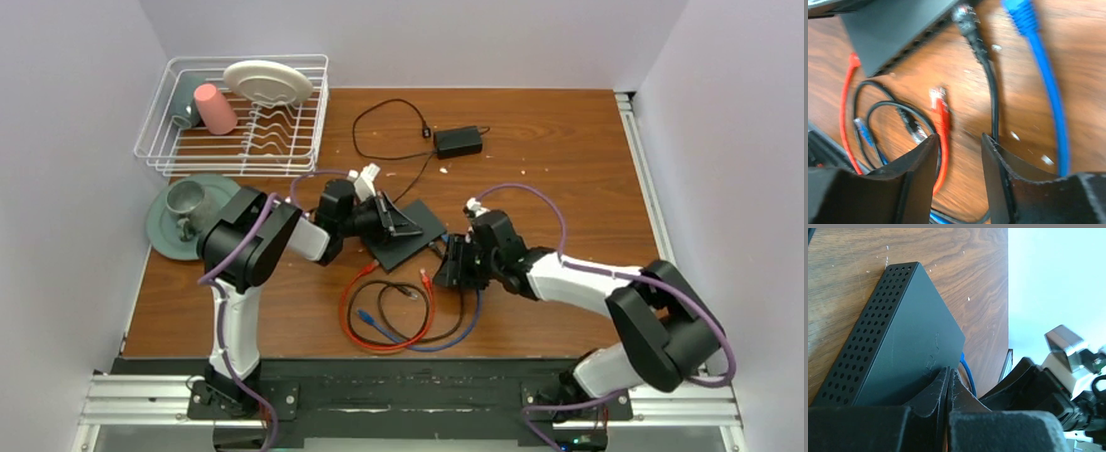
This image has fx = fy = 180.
1. Estimate the left/right move needed to align the gripper with the red plug near (x=940, y=101). (Unit: mm) Roughly is fine.
16 millimeters to the left
2. Are the gripper and the black plug near (x=964, y=18) aligned to within 33 millimeters?
no
3. How far ahead along the tool axis is the black plug near (x=964, y=18) from the TCP (mm)? Roughly is fine.
38 millimeters
4. How far forward, along the gripper's axis, is the red plug near (x=940, y=101) from the tips of the jaws (mm)? Roughly is fine.
30 millimeters
